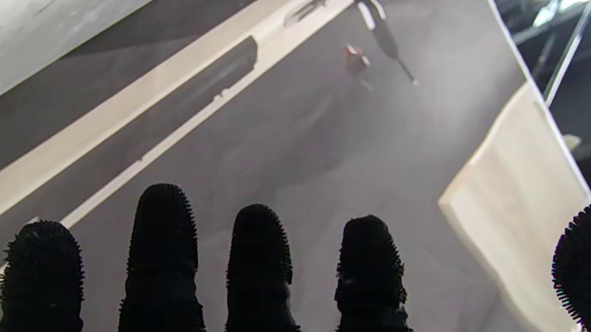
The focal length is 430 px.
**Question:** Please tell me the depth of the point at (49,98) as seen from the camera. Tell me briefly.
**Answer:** 20.9 inches.

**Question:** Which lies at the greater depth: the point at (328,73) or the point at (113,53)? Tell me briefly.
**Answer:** the point at (328,73)

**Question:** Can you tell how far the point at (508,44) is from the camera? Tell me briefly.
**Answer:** Looks like 45.1 inches.

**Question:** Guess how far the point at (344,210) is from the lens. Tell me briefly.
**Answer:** 30.2 inches or so.

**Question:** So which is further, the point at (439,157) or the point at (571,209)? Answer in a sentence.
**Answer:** The point at (571,209) is the more distant one.

